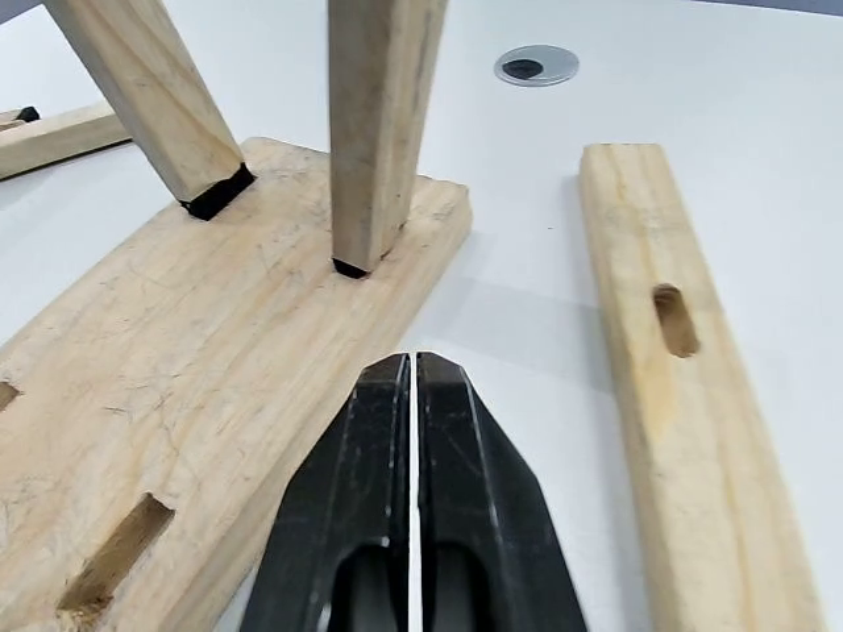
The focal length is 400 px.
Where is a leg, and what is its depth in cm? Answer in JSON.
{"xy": [127, 42], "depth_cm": 14.6}
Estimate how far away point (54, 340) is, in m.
0.16
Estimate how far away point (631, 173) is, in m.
0.19
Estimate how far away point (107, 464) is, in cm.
13.1
